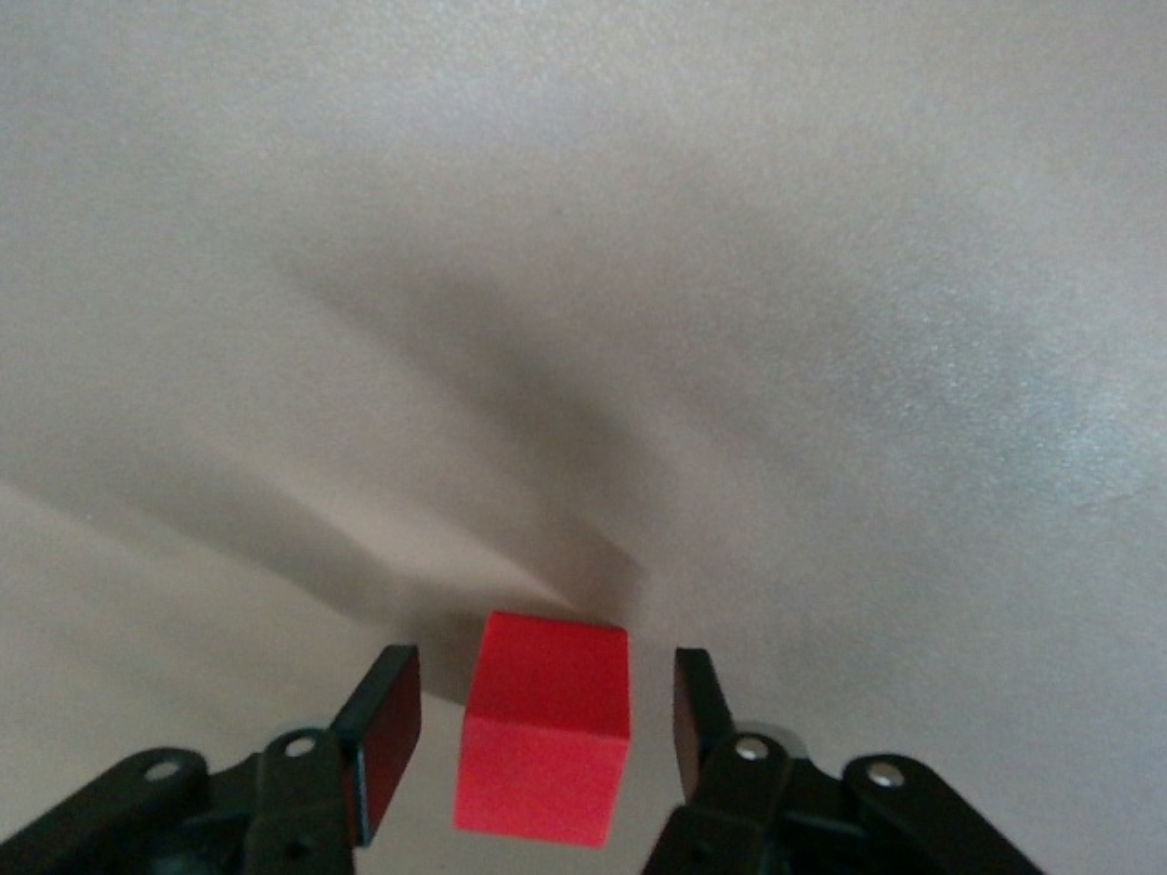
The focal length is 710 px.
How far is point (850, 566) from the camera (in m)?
0.153
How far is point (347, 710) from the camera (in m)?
0.129
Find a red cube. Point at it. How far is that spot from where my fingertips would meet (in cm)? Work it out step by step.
Where the fingertips would meet: at (544, 712), depth: about 16.4 cm
Red cube: at (546, 751), depth: about 13.8 cm
Ahead = object depth - fingertip depth = 13.8 - 16.4 = -2.6 cm
Right of the fingertips: about 0.2 cm
Down from the fingertips: about -0.2 cm
Distance = sqrt(ahead^2 + right^2 + down^2) = sqrt((-2.6)^2 + 0.2^2 + (-0.2)^2) = 2.6 cm
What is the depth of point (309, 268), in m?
0.132
